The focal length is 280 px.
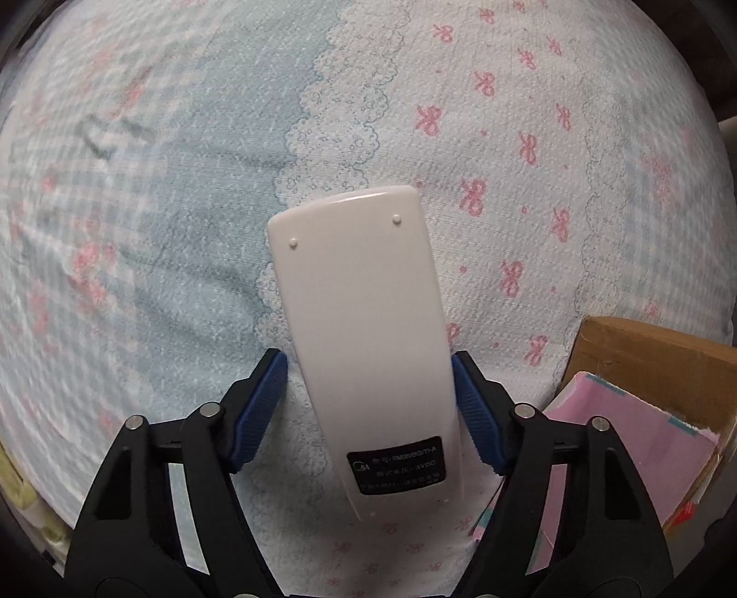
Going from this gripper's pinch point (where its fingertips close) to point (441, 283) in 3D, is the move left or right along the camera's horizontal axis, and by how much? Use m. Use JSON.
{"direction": "right", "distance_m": 0.029}

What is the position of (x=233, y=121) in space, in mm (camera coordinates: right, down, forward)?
(-61, -72, 103)

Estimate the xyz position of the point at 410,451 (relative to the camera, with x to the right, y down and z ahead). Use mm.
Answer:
(16, 66, 94)

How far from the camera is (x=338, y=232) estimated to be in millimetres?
91

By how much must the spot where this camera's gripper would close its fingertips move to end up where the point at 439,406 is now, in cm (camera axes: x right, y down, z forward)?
(2.6, 1.1, -3.6)

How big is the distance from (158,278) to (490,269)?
0.486ft

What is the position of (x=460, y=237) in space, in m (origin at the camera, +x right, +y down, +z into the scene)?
(0.037, -0.018, 0.110)

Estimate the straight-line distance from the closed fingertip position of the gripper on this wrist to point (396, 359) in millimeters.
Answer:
39

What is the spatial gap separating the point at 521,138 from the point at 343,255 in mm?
100

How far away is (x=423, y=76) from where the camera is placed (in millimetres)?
104

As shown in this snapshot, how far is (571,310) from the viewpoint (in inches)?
4.47

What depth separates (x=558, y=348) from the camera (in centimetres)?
11.5

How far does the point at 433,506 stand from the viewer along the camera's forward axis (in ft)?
0.32

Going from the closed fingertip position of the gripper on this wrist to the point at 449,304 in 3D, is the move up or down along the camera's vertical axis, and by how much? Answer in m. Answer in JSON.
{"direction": "up", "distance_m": 0.025}

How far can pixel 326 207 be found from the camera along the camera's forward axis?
0.09m

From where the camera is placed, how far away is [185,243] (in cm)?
10.6

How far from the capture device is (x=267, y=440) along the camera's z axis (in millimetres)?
113

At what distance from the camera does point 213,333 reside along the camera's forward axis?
10.9cm

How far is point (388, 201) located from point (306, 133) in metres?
0.05

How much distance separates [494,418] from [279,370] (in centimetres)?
8.0

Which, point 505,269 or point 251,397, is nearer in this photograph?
point 251,397

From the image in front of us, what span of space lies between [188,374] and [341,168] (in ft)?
0.38

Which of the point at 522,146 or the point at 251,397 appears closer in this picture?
the point at 251,397

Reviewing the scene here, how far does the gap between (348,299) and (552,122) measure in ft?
0.44
